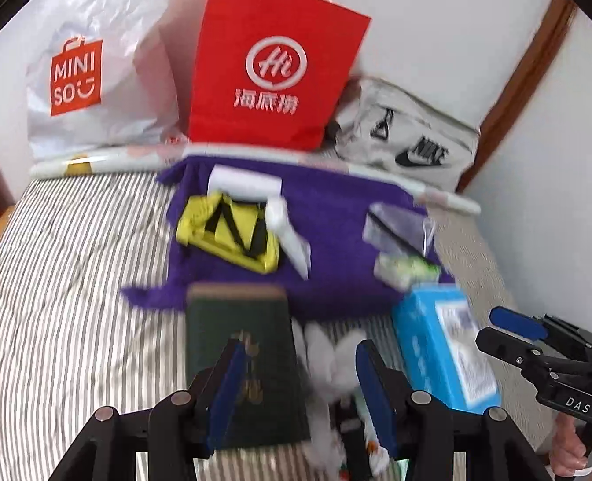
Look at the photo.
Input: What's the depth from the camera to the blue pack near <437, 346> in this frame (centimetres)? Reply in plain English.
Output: About 22.0 centimetres from the camera.
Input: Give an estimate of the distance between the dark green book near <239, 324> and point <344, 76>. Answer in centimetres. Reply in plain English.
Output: Around 38.0 centimetres.
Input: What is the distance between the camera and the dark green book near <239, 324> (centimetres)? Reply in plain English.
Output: Looks like 17.8 centimetres.
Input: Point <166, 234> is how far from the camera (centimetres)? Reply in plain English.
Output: About 28.3 centimetres from the camera.
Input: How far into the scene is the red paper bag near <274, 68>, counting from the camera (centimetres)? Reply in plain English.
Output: The camera is 33.3 centimetres from the red paper bag near <274, 68>.
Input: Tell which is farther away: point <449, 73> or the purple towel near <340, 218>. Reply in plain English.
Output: That's point <449, 73>.
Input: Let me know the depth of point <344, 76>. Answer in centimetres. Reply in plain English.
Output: It's 36.0 centimetres away.
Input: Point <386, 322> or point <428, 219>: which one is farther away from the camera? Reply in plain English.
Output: It's point <428, 219>.
